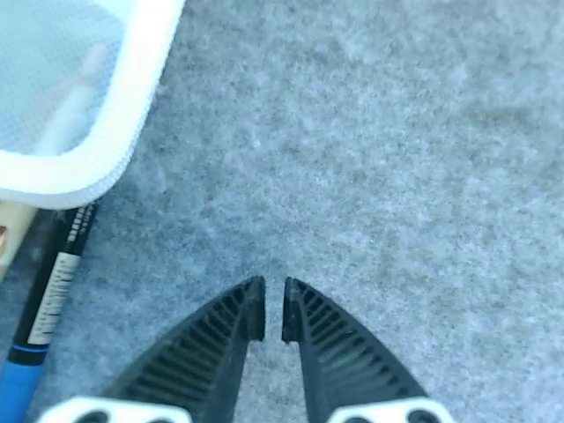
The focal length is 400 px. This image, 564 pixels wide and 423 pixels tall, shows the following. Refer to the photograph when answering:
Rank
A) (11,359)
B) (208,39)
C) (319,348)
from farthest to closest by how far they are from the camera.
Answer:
(208,39) > (11,359) > (319,348)

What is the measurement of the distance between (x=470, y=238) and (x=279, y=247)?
2.78 inches

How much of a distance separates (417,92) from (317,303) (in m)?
0.092

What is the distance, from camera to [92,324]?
0.129 meters

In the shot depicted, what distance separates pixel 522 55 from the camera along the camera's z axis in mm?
160

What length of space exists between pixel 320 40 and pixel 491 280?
10.9 centimetres

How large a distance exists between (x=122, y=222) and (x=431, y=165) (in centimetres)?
11.2

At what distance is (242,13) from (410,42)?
0.065 m

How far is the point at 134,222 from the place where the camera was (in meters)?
0.135

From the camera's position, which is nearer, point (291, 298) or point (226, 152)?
point (291, 298)

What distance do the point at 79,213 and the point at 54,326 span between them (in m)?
0.036

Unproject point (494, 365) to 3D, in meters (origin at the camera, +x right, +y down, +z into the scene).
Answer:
(0.072, 0.055, 0.142)

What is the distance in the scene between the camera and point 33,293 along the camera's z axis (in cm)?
12.2

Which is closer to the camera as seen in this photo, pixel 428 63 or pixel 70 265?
pixel 70 265

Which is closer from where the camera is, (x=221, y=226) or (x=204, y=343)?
(x=204, y=343)

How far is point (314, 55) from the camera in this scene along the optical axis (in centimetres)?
14.9

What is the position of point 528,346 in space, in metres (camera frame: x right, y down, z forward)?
(0.086, 0.049, 0.145)

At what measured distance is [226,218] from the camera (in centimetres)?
13.8

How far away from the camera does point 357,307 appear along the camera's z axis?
0.458 ft

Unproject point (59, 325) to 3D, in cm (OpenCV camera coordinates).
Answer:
(-7.5, 3.7, 12.9)

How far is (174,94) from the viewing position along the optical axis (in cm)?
14.1

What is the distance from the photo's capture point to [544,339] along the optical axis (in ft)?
0.478

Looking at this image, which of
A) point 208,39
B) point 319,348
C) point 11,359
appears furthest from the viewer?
point 208,39
